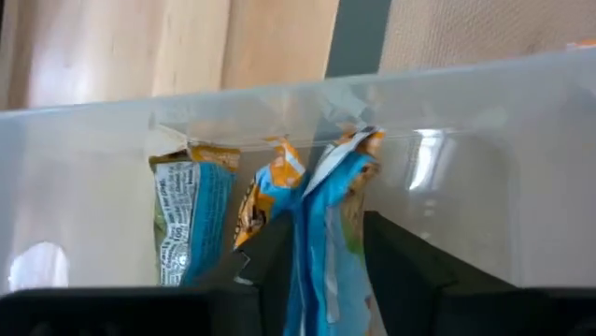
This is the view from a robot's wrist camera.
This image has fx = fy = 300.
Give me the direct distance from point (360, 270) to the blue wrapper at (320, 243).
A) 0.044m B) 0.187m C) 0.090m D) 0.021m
D)
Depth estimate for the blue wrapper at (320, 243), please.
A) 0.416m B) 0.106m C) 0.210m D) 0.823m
B)
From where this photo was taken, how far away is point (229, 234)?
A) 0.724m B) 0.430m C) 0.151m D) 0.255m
C)
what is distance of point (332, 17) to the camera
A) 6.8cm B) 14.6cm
B)
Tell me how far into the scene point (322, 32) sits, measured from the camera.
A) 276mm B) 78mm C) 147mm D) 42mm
C)
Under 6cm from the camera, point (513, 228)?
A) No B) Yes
A)
